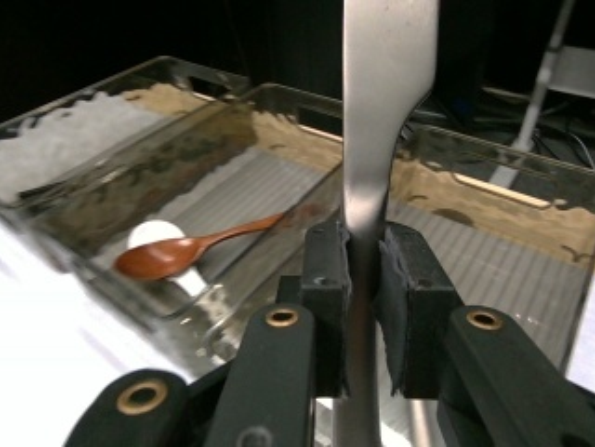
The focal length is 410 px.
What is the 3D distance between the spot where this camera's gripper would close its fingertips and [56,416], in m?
0.260

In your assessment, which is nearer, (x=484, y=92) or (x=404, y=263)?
(x=404, y=263)

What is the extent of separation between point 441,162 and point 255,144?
0.217 metres

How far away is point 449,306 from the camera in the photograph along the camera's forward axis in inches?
2.83

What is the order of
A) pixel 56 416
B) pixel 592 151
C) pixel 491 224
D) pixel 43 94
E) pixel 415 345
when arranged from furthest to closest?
pixel 592 151, pixel 43 94, pixel 491 224, pixel 56 416, pixel 415 345

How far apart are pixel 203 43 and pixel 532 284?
152.3cm

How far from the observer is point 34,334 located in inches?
12.56

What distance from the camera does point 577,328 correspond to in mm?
193

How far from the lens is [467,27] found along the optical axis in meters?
1.371

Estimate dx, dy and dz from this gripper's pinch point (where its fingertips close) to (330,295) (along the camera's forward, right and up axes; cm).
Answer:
(-3.9, -0.9, -0.6)

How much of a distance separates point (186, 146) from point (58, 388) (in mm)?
230

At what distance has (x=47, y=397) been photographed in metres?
0.278

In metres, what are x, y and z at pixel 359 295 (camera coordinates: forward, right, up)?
(0.099, 0.015, -0.018)

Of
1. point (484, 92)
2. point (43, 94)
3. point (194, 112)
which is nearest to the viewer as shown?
point (194, 112)

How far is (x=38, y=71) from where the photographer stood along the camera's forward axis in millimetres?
1217

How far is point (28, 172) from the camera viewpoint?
1.484 feet

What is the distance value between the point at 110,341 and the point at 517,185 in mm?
338

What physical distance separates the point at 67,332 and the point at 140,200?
0.127m

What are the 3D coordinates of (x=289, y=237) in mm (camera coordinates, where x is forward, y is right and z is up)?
(284, -5, -10)

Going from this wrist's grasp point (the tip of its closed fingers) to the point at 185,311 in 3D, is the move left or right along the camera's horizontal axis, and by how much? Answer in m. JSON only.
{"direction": "left", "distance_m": 0.076}

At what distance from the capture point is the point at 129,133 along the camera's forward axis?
528mm

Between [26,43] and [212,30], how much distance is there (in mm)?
611

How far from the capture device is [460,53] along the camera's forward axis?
4.799 feet

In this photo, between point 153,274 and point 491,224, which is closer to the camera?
point 153,274

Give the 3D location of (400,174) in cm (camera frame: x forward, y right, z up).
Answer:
(36.1, 9.3, 4.4)

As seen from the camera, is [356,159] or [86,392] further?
[86,392]

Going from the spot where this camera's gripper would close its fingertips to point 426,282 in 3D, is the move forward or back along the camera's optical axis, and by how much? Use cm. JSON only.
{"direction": "back", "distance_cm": 3.8}
